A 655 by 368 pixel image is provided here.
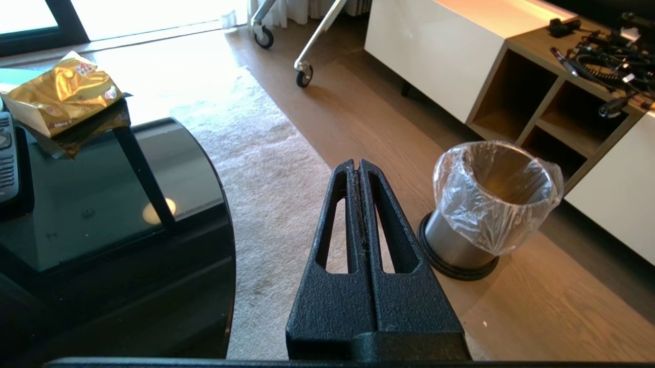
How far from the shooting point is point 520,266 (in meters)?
0.922

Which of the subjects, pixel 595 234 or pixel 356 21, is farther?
pixel 356 21

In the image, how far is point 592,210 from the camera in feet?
2.912

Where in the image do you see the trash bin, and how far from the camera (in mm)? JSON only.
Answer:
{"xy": [491, 204], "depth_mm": 655}

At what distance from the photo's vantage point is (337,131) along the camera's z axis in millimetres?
1262

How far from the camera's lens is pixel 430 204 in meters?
1.051

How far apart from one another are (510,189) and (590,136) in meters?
0.296

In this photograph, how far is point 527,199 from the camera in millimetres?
751

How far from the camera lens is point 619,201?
0.823 metres

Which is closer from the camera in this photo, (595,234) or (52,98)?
(52,98)

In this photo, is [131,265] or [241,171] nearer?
[131,265]

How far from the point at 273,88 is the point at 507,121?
2.966ft

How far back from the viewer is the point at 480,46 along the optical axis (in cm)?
99.1

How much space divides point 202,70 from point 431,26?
3.134ft

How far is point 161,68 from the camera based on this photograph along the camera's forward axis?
145.3cm

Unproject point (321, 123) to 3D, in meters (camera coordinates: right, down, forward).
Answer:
(-0.025, -0.258, 1.282)

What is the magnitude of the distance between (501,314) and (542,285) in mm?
162

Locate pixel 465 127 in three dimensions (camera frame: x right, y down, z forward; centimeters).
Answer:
(54.3, -25.2, 132.5)
